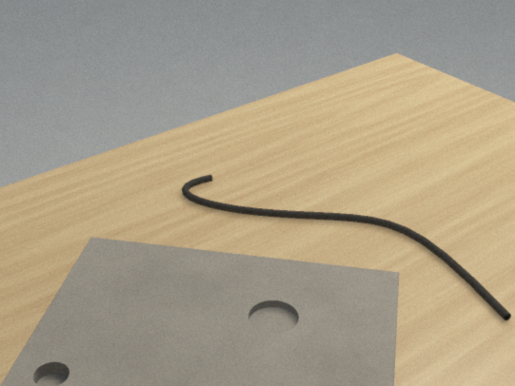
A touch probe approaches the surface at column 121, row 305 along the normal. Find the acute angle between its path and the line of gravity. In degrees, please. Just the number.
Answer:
0
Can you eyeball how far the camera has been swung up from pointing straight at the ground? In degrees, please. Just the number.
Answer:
58
